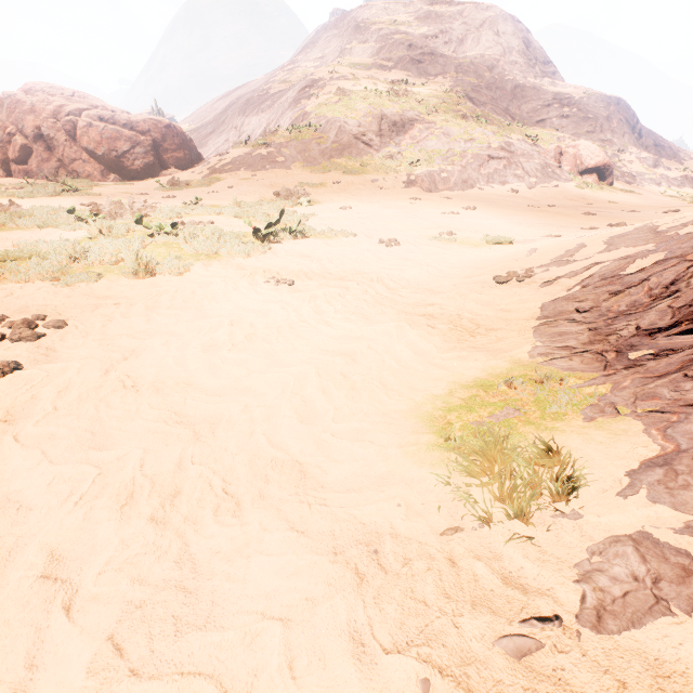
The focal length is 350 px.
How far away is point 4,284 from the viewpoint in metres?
4.66

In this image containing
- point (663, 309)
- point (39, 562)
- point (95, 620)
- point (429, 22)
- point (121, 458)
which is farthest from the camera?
point (429, 22)

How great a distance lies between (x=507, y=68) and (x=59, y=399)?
59309 mm

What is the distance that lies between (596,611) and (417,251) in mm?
6849

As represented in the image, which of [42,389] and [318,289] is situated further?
[318,289]

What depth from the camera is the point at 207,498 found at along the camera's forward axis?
5.95ft

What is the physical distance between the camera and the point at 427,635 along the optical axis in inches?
43.6

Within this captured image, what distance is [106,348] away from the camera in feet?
10.6

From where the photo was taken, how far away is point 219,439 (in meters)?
2.24

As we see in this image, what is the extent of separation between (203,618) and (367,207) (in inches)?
534

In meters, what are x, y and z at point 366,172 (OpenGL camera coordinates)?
(1.09, 9.44, -18.81)

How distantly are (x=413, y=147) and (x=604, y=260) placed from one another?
2132cm

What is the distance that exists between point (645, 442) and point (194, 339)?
11.3 feet

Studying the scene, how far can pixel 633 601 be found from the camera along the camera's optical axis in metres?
1.04

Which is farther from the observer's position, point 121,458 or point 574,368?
point 574,368

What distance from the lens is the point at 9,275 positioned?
15.9 feet

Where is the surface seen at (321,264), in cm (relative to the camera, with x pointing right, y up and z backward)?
(-45, 144, -610)

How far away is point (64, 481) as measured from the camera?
1918 mm

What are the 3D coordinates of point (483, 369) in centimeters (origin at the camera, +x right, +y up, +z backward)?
(112, -19, -284)

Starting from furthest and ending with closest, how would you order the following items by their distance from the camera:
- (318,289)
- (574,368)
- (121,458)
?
(318,289) → (574,368) → (121,458)

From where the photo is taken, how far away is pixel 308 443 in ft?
7.17

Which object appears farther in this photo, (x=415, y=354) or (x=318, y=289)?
(x=318, y=289)

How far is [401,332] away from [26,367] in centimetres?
341
